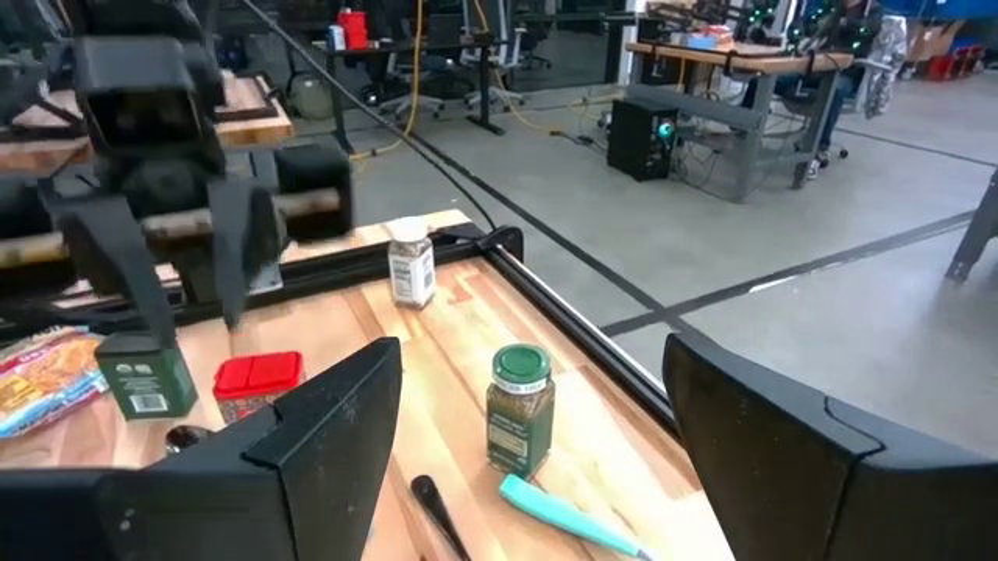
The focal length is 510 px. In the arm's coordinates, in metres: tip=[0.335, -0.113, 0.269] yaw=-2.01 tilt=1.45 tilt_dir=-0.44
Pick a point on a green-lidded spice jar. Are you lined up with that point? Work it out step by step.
Green-lidded spice jar: at (521, 390)
Where the gripper would land, going straight down: below the picture
Offset right in the picture ~ -0.001 m
Offset up in the picture ~ 0.204 m
Picture right, in the arm's axes = (cos(yaw), sin(yaw)) = (cos(-2.01), sin(-2.01)) = (-0.425, -0.905)
Picture up, in the arm's axes = (-sin(yaw), cos(yaw)) = (0.905, -0.425)
Move = offset right * picture right + offset up * picture up = -0.001 * (-0.425, -0.905) + 0.204 * (0.905, -0.425) = (0.185, -0.086) m
Goal = tip + move = (0.335, -0.113) + (0.185, -0.086) = (0.520, -0.199) m
Distance to move = sqrt(0.185**2 + (-0.086)**2) = 0.204 m
Lined up (within 0.02 m)? 0.204 >= 0.02, so no
